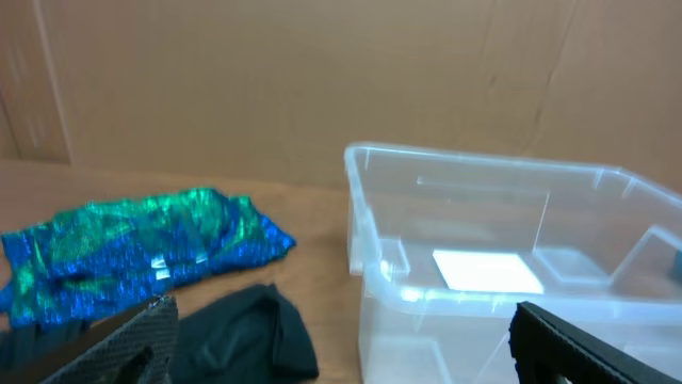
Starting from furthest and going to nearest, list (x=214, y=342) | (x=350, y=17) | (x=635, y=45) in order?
(x=635, y=45) → (x=350, y=17) → (x=214, y=342)

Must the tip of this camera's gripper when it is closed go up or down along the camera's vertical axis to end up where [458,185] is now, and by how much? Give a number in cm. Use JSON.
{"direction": "up", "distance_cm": 4.5}

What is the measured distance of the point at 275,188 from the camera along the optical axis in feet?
2.042

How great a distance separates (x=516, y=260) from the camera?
479 mm

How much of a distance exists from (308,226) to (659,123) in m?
0.667

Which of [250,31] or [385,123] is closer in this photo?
[250,31]

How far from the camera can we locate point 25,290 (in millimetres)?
325

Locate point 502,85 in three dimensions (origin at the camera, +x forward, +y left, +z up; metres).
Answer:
(0.587, -0.272, 0.183)

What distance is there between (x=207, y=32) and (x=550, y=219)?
583 millimetres

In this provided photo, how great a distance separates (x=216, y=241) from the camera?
405 millimetres

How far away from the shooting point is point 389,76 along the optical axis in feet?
1.871

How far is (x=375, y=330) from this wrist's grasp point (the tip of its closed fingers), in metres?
0.155

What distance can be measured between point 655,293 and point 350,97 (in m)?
0.481

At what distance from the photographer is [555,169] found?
459mm

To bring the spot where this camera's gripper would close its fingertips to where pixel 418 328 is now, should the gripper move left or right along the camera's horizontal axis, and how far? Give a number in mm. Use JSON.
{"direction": "right", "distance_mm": 50}

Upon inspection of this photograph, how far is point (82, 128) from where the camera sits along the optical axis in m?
0.591

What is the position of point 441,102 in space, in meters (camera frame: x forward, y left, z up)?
(0.593, -0.169, 0.155)

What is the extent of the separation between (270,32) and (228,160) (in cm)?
22.9

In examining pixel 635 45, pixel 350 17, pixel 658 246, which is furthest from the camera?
pixel 635 45

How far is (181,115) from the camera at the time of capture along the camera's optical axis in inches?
23.04

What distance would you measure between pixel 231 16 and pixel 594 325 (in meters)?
0.573

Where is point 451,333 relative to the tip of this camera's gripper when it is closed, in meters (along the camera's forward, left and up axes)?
(0.133, -0.073, -0.059)

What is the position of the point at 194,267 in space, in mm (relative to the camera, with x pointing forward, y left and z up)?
(374, 161, -80)

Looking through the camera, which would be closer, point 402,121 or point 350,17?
point 350,17

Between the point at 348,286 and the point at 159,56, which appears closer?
the point at 348,286

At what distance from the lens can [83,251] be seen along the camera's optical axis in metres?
0.345

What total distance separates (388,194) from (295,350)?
0.810 feet
